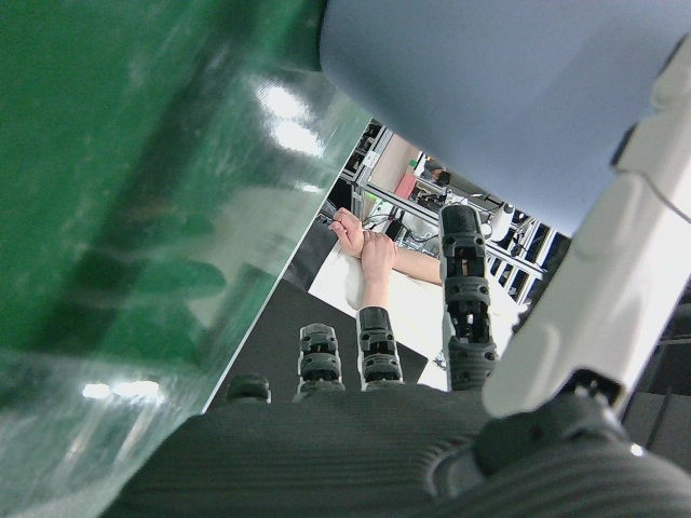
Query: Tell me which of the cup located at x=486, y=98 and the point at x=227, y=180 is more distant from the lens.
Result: The point at x=227, y=180 is deeper.
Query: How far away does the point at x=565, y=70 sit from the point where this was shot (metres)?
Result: The camera is 0.118 m from the point at x=565, y=70.
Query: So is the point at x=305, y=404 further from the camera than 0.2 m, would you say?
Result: no
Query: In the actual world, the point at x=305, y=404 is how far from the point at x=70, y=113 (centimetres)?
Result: My estimate is 6.8 cm.
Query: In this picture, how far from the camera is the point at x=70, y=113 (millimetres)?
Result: Estimated at 83 mm.
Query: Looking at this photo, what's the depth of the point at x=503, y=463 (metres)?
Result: I'd estimate 0.076 m.
